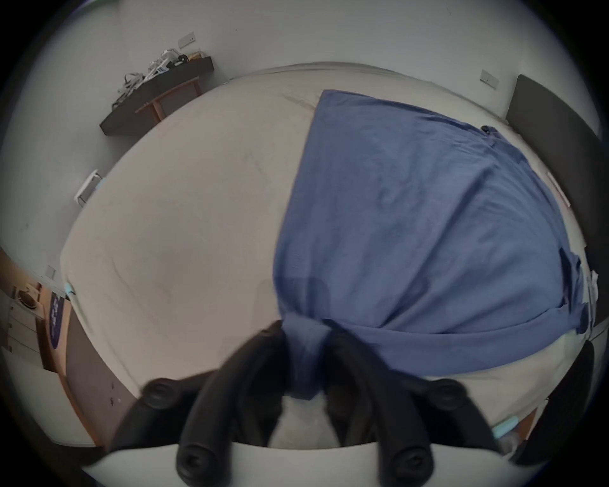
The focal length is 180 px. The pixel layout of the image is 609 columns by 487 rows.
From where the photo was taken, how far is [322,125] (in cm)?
23.1

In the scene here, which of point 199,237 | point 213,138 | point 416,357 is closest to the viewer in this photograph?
point 416,357

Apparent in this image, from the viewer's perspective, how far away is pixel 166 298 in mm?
118

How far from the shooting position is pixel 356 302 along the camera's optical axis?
114mm

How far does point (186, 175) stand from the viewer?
0.199 meters

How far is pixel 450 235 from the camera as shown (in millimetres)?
130

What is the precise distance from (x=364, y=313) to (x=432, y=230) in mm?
96

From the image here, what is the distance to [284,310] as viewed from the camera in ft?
0.367

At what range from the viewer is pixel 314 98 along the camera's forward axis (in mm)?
316

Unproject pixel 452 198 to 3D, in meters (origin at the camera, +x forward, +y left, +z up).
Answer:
(0.149, -0.160, 0.050)

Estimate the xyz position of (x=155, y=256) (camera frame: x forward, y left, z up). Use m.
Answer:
(0.138, 0.147, -0.013)

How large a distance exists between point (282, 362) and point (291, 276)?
0.191ft

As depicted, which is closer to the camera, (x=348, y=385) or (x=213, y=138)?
(x=348, y=385)

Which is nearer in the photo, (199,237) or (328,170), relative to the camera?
(199,237)

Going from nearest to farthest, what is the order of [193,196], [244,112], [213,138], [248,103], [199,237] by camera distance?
[199,237] → [193,196] → [213,138] → [244,112] → [248,103]

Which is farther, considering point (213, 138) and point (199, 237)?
point (213, 138)

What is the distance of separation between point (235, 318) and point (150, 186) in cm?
25.5

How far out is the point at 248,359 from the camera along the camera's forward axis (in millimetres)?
65

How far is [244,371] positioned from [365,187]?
0.557 feet

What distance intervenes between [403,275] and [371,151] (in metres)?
0.154

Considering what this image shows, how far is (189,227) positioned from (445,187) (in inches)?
10.90

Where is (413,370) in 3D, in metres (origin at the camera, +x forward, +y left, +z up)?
(0.094, -0.079, -0.092)

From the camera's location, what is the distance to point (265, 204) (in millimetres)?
157
